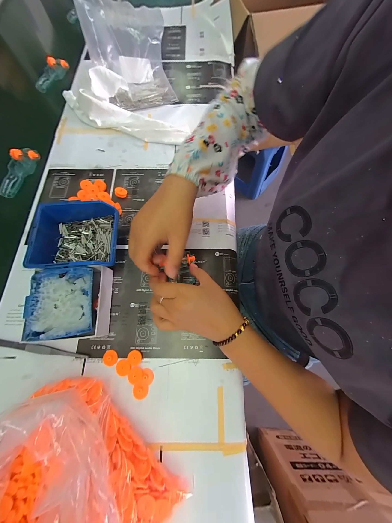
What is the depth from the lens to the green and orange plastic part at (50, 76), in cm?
50.7
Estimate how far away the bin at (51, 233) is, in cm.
30.9
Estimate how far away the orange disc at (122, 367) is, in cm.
26.9
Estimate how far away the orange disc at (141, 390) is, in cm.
26.0
